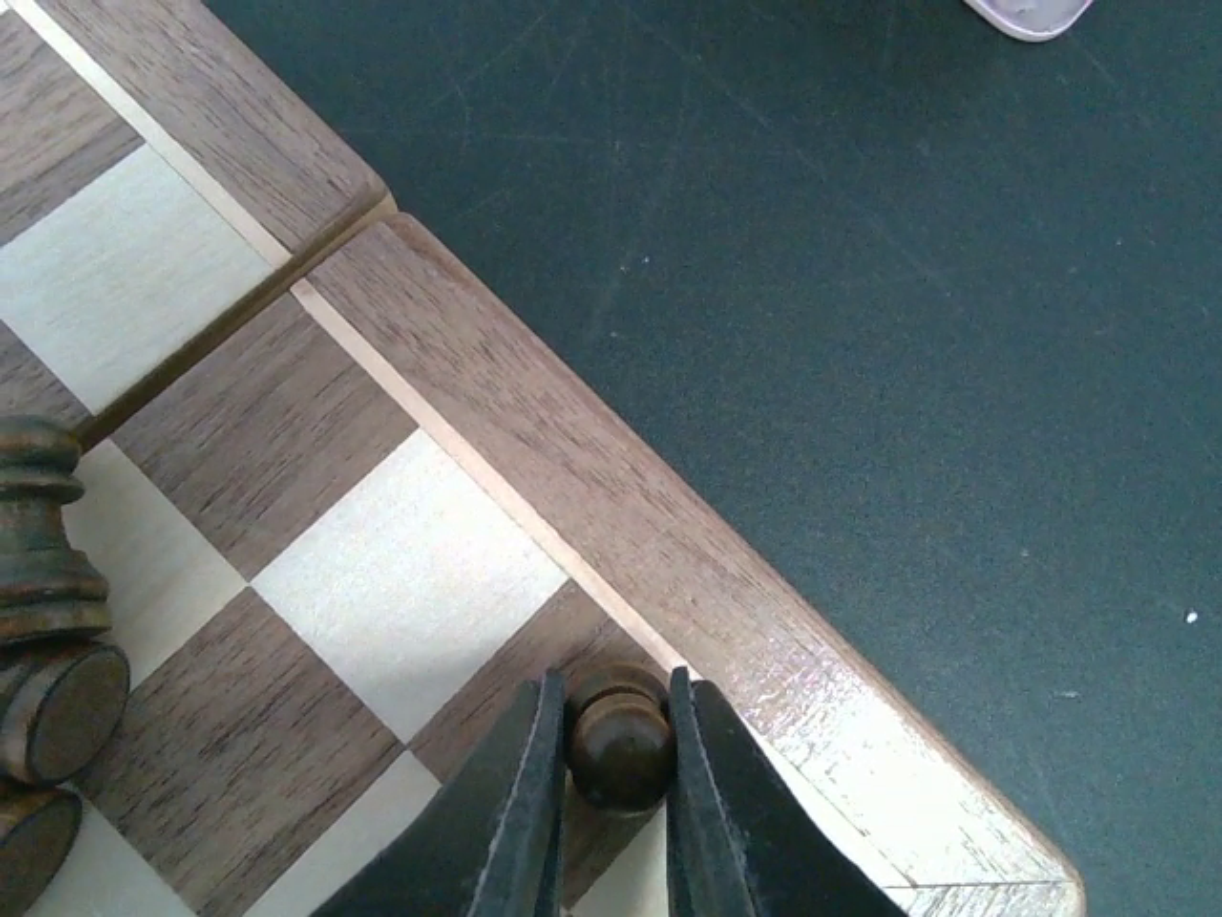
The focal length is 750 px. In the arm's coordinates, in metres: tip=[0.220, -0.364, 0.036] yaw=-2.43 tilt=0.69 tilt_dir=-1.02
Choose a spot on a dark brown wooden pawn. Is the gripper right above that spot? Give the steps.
Dark brown wooden pawn: at (52, 593)
Going straight down, the gripper lands at: (618, 722)
Gap right in the image: about -0.066 m
Gap up in the image: about 0.015 m
Image right, in the arm's axes = (cos(yaw), sin(yaw)) = (cos(-2.43), sin(-2.43)) = (-0.757, -0.653)
Image up, in the arm's axes = (-sin(yaw), cos(yaw)) = (0.653, -0.757)
Move = gap right * image right + gap up * image up = -0.066 * (-0.757, -0.653) + 0.015 * (0.653, -0.757) = (0.060, 0.032) m
Target = tip + move = (0.220, -0.364) + (0.060, 0.032) = (0.280, -0.332) m
Length of the move = sqrt(0.060^2 + 0.032^2) = 0.068 m
Lined up (within 0.02 m)? 0.068 >= 0.02, so no
